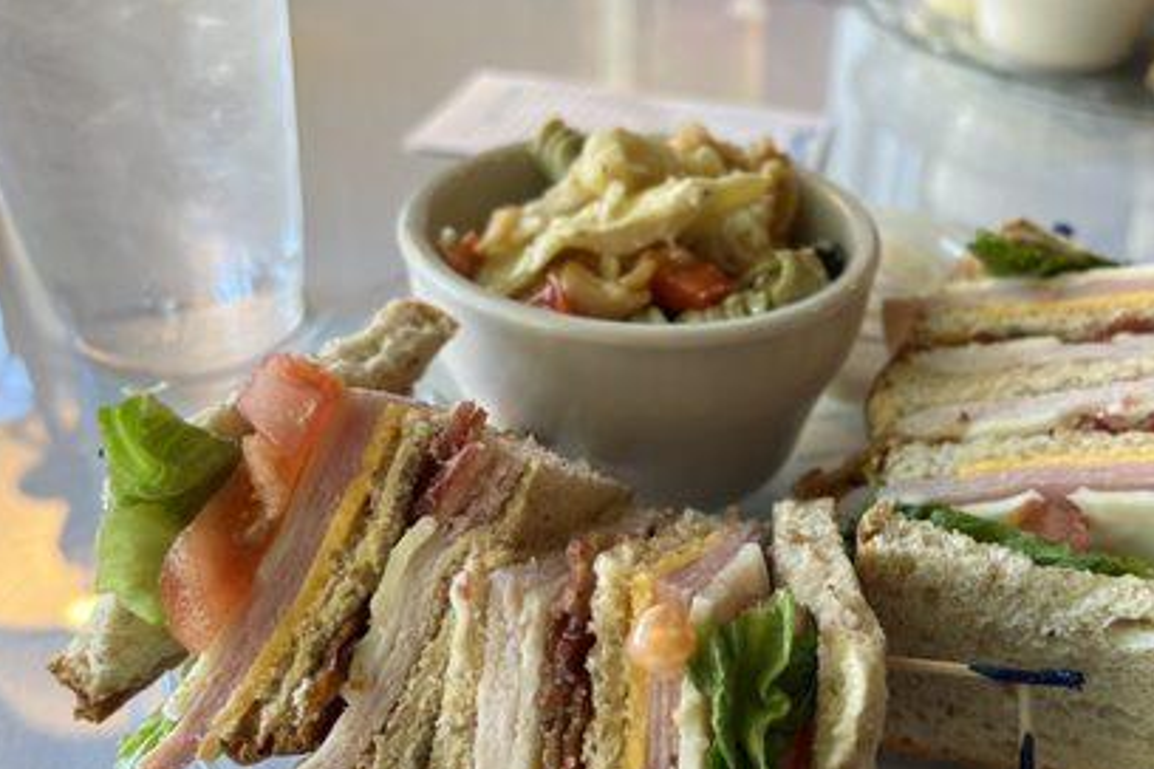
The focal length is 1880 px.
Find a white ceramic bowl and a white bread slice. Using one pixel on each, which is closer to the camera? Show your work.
White ceramic bowl: at (643, 371), depth ~ 41.7 cm
White bread slice: at (835, 747), depth ~ 34.3 cm
Compare the depths: 34.3 < 41.7
Closer: white bread slice
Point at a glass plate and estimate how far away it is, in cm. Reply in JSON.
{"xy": [1127, 80], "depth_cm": 75.1}
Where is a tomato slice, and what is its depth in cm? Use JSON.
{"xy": [213, 564], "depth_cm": 36.7}
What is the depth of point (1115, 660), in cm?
38.4
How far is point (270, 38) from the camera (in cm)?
51.1
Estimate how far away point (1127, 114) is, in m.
0.722
